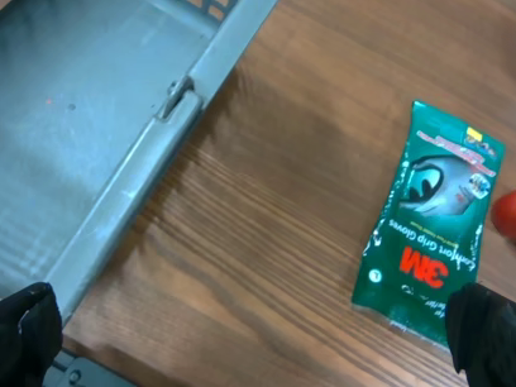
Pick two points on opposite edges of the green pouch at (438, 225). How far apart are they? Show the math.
Physical size ≈ 12.5 cm
Opposite edges: (385, 207), (481, 240)
Size in pixels = √((481 − 385)² + (240 − 207)²) = 102 px
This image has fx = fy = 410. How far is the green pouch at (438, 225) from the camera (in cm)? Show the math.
Depth = focal length × physical size ÷ size in pixels = 410 × 12.5 ÷ 102 = 50.2 cm
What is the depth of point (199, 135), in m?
0.476
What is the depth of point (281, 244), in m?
0.455
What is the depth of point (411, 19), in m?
0.624
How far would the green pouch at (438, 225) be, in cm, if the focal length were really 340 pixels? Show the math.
Depth = focal length × physical size ÷ size in pixels = 340 × 12.5 ÷ 102 = 41.7 cm
